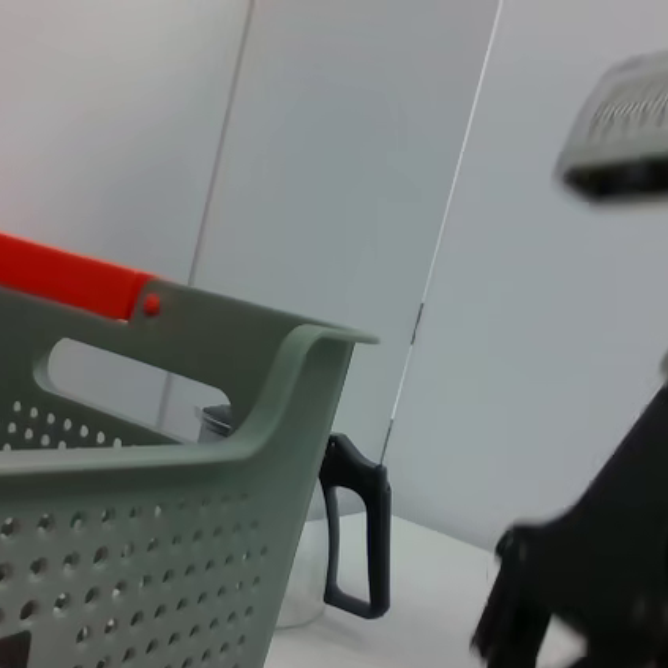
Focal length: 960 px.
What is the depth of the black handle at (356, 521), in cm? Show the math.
Actual size ≈ 10.3 cm
Edge pixels: (353, 446), (360, 617)
Size in pixels = √((360 − 353)² + (617 − 446)²) = 171 px
Depth = focal length × actual size ÷ size in pixels = 960 × 10.3 ÷ 171 = 57.8 cm
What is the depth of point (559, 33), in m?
0.883
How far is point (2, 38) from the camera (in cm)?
46.9
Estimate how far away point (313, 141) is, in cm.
70.3
